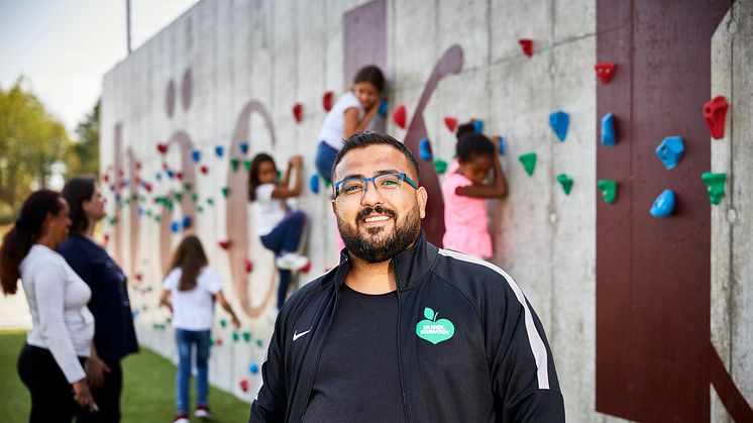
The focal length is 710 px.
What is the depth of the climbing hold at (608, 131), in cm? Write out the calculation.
Endpoints: (608, 112), (608, 146)
Real span ≈ 17.7 cm
Span in the image = 146 - 112 = 34 px
Depth = focal length * real span / span in the image = 710 * 17.7 / 34 = 369.6 cm
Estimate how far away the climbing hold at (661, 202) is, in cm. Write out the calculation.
Endpoints: (665, 189), (665, 217)
Real span ≈ 13.3 cm
Span in the image = 217 - 189 = 28 px
Depth = focal length * real span / span in the image = 710 * 13.3 / 28 = 337.2 cm
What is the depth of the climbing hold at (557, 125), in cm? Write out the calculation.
Endpoints: (560, 110), (560, 141)
Real span ≈ 17.5 cm
Span in the image = 141 - 110 = 31 px
Depth = focal length * real span / span in the image = 710 * 17.5 / 31 = 400.8 cm
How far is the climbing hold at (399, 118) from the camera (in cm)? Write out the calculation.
Endpoints: (401, 104), (401, 129)
Real span ≈ 18.5 cm
Span in the image = 129 - 104 = 25 px
Depth = focal length * real span / span in the image = 710 * 18.5 / 25 = 525.4 cm
